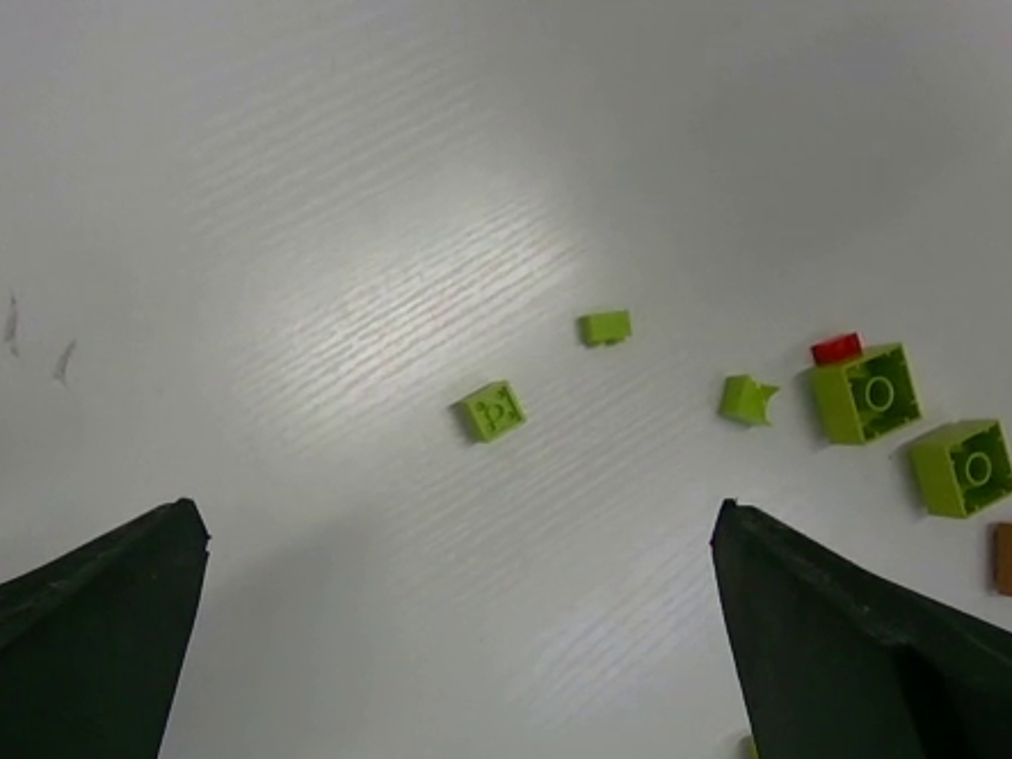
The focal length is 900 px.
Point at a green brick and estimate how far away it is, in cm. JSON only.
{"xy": [960, 460], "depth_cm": 36.1}
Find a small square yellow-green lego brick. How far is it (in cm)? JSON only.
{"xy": [494, 412], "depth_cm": 30.2}
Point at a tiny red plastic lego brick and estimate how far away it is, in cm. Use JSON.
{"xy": [844, 346], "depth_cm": 35.6}
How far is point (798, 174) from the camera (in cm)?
35.7
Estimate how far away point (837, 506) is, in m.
0.361
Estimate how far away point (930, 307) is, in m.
0.379
